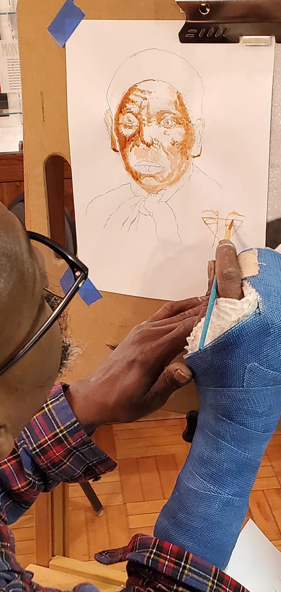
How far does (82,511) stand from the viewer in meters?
1.97

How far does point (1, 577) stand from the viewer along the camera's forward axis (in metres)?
0.54

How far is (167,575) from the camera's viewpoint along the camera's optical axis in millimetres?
683

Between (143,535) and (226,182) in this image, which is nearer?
(143,535)

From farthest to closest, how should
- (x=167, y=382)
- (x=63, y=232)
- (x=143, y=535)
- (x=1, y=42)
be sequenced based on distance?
(x=1, y=42), (x=63, y=232), (x=167, y=382), (x=143, y=535)

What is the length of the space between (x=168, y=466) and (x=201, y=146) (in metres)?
1.37

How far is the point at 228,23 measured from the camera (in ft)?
2.91

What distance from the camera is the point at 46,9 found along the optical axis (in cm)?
99

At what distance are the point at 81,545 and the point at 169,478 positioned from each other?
350mm

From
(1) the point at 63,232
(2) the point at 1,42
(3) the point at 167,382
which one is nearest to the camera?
(3) the point at 167,382

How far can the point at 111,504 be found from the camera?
6.51ft

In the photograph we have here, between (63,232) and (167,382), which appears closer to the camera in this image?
(167,382)

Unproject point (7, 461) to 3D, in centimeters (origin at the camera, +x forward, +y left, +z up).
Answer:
(84, 16, -19)

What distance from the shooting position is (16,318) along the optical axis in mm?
534

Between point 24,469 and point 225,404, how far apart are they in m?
0.25

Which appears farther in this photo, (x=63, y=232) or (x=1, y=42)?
(x=1, y=42)

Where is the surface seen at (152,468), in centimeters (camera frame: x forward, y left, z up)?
(212, -4, -51)

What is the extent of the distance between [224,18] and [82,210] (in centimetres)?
32

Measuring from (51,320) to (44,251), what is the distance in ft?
0.54

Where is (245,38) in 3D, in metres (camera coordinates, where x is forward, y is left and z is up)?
(0.88, -0.12, 0.30)

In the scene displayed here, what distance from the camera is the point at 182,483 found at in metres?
0.79

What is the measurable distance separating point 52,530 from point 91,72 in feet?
2.35

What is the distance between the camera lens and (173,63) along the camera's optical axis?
3.07 feet
